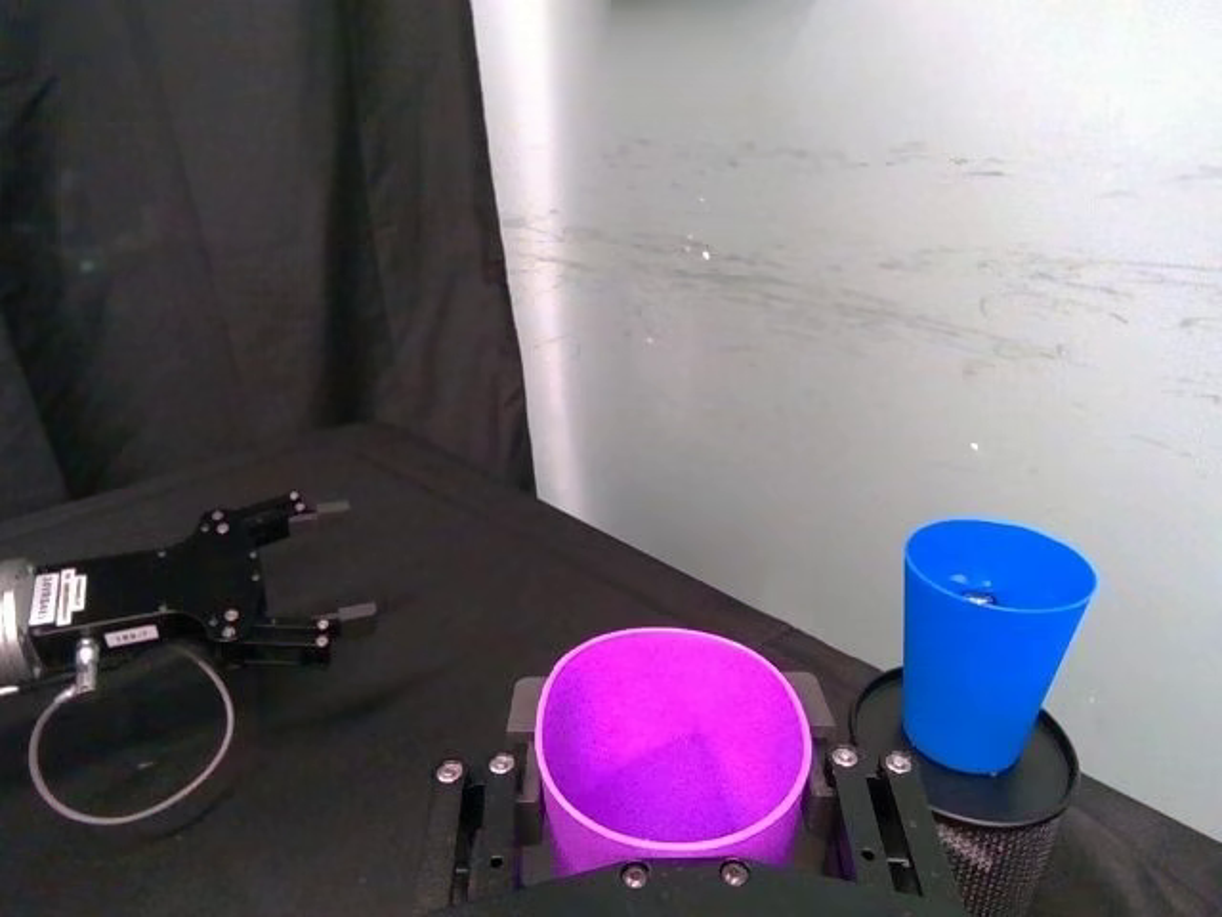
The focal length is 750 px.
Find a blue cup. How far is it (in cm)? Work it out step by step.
Position in the image: (961, 692)
Endpoints: (919, 750), (1019, 526)
Size in the image = sqrt((1019 - 919)**2 + (750 - 526)**2) = 245 px
Physical size ~ 9.6 cm
Distance = focal length * physical size / size in the image = 750 * 9.6 / 245 = 29.4 cm
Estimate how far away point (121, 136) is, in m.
0.704
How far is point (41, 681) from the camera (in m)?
0.349
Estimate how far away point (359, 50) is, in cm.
81.9
